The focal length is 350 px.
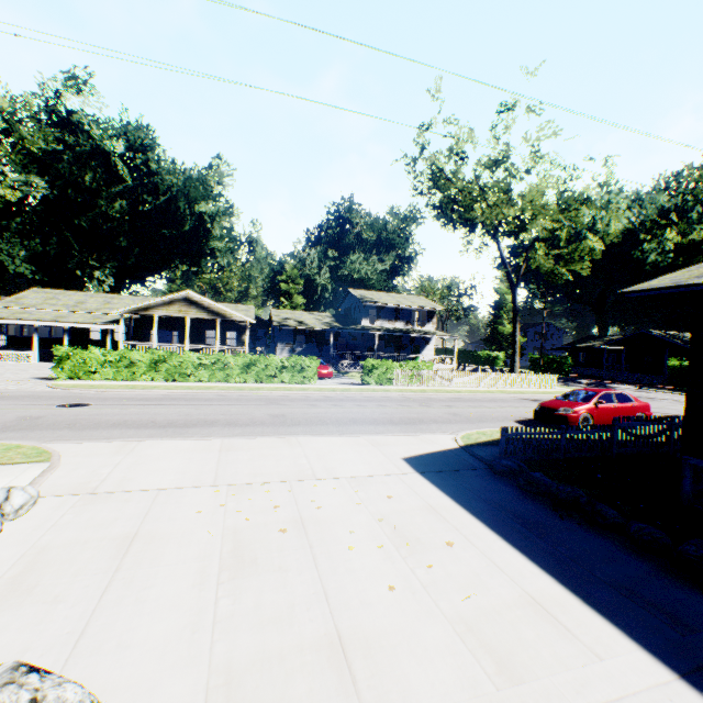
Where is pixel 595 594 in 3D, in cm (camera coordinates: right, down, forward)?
(315, 313, 452)

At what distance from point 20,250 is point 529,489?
67417 mm

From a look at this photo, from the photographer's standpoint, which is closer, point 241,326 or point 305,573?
point 305,573

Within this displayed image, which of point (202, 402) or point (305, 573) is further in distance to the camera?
point (202, 402)

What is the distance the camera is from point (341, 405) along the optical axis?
16.9 meters

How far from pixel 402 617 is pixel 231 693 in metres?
1.87

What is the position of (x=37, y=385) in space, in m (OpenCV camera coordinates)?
(-15.81, 1.69, 17.72)

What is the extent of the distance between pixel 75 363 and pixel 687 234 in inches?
3151

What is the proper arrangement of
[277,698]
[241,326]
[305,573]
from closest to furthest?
[277,698]
[305,573]
[241,326]

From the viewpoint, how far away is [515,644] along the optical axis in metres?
3.69

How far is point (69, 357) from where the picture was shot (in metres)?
19.7

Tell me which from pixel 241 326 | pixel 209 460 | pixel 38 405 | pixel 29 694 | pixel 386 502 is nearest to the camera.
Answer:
pixel 29 694

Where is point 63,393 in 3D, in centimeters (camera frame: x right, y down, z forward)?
(-1310, 192, 1597)

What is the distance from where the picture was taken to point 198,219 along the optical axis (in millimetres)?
59688

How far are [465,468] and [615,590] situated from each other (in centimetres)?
443

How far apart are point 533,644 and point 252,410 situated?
41.3 feet

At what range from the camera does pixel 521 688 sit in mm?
3211

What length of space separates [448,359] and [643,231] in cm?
5248

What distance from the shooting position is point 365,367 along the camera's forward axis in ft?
83.7

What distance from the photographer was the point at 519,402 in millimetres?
21250

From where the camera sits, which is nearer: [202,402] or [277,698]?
[277,698]

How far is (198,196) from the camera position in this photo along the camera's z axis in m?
56.1

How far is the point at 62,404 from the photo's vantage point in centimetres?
1380
